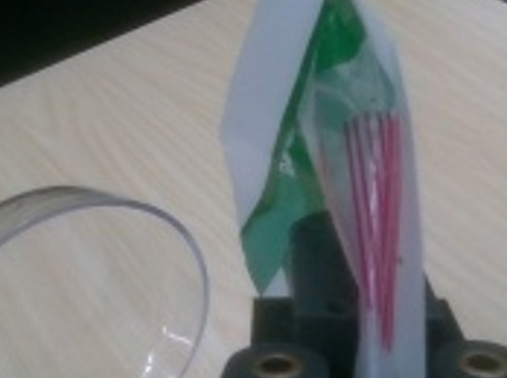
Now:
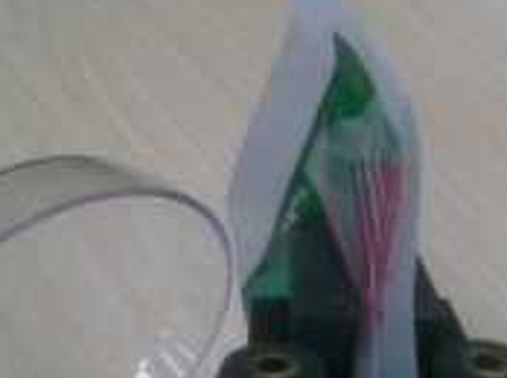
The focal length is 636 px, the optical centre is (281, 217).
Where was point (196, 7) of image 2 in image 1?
[204, 78]
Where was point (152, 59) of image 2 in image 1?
[168, 128]
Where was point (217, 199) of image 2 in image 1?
[234, 241]
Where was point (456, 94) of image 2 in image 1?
[448, 118]
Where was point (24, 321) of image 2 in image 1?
[72, 367]
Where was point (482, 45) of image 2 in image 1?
[469, 70]
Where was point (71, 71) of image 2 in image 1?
[99, 149]
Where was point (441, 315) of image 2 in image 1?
on the gripper
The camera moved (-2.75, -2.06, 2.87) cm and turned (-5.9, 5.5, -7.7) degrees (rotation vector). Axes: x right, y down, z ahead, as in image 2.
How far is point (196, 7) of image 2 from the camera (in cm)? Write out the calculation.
In image 1: (204, 78)
Lens distortion: small
Corrected for the turn = (204, 78) rotated by (5.9, -5.5, 7.7) degrees = (163, -9)
Disparity in x = 163 - 196 = -33 px
Pixels from centre = 163 - 281 = -118 px
Depth = (focal length * move right - pixels from centre * move ahead) / disparity = (636 * (-2.75) - (-118) * 2.87) / (-33) = (-1749 - (-338.66)) / (-33) = -1410.34 / (-33) = 42.7 cm
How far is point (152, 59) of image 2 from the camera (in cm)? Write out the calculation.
In image 1: (168, 128)
Lens distortion: small
Corrected for the turn = (168, 128) rotated by (5.9, -5.5, 7.7) degrees = (119, 38)
Disparity in x = 119 - 152 = -33 px
Pixels from centre = 119 - 281 = -162 px
Depth = (focal length * move right - pixels from centre * move ahead) / disparity = (636 * (-2.75) - (-162) * 2.87) / (-33) = (-1749 - (-464.94)) / (-33) = -1284.06 / (-33) = 38.9 cm
